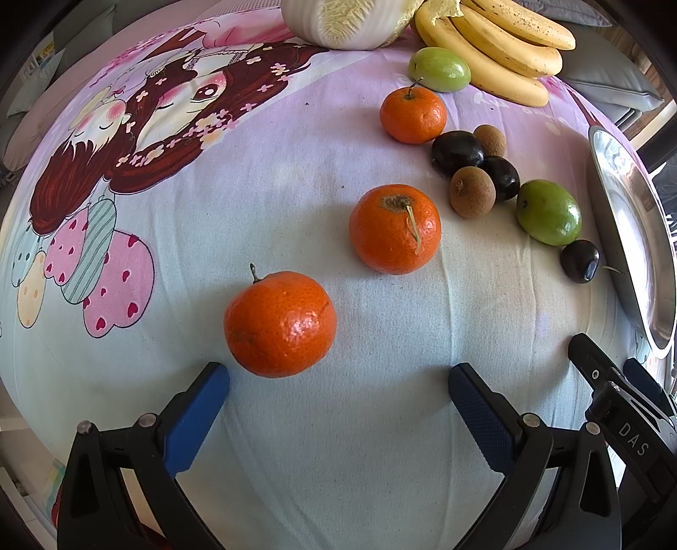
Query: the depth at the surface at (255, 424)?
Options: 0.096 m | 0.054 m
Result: 0.096 m
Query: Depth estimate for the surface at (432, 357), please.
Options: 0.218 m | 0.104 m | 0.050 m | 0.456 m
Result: 0.104 m
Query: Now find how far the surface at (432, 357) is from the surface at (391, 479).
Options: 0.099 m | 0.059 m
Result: 0.059 m
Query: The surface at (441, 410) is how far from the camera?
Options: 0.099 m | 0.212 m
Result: 0.099 m
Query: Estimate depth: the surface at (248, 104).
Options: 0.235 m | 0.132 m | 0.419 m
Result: 0.132 m
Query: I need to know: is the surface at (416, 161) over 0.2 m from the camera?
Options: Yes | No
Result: No
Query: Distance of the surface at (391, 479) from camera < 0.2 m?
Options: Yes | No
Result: Yes
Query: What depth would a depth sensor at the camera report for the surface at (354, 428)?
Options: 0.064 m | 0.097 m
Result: 0.097 m
